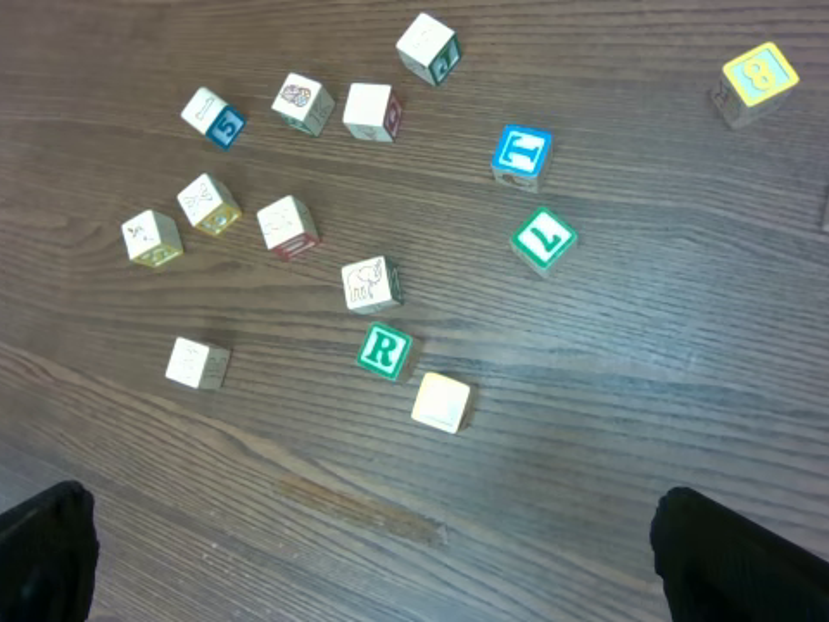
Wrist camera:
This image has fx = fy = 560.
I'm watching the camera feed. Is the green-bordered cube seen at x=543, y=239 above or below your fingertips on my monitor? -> In the picture, the green-bordered cube seen at x=543, y=239 is above the fingertips.
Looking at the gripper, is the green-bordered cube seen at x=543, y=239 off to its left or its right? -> Right!
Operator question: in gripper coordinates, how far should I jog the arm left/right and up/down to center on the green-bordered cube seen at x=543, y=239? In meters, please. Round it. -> You'd move 0.09 meters to the right and 0.03 meters down.
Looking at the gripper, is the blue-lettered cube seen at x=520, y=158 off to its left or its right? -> Right!
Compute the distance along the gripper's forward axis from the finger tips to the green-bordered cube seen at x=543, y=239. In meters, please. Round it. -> Roughly 0.25 meters ahead of the tips.
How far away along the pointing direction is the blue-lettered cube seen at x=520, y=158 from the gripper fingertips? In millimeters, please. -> 284 millimeters.
